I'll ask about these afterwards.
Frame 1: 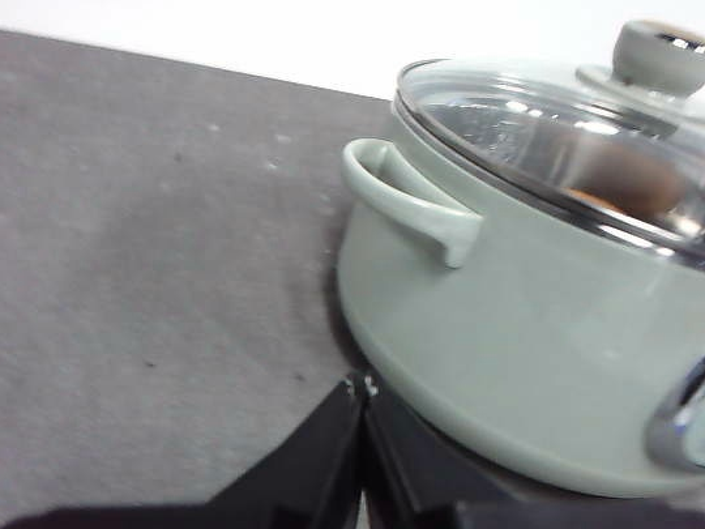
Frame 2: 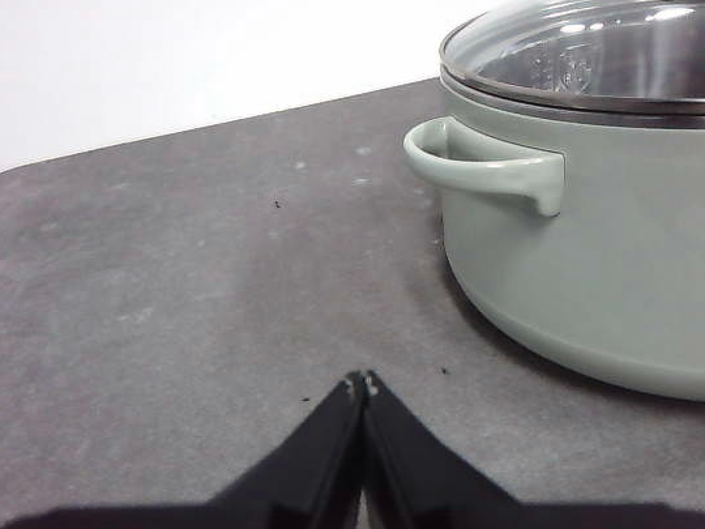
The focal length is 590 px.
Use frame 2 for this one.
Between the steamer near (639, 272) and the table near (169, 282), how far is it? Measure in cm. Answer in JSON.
{"answer_cm": 32.1}
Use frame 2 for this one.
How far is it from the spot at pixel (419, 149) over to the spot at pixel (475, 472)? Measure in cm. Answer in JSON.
{"answer_cm": 18.6}
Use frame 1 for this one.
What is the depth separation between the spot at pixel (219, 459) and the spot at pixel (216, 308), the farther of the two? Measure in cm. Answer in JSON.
{"answer_cm": 8.4}
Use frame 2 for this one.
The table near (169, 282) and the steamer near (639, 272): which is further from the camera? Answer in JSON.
{"answer": "table"}
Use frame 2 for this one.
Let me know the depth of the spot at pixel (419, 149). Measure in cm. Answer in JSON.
{"answer_cm": 25.6}
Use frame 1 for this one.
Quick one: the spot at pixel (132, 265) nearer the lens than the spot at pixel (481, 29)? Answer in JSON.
{"answer": true}
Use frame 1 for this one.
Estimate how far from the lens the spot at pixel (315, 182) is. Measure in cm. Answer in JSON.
{"answer_cm": 51.0}
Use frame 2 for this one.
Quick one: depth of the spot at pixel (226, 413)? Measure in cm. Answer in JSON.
{"answer_cm": 30.7}
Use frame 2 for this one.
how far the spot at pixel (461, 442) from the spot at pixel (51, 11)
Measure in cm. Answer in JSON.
{"answer_cm": 65.4}
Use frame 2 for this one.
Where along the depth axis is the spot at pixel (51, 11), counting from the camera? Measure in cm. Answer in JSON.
{"answer_cm": 66.0}
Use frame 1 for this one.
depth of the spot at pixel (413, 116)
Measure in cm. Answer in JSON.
{"answer_cm": 26.6}
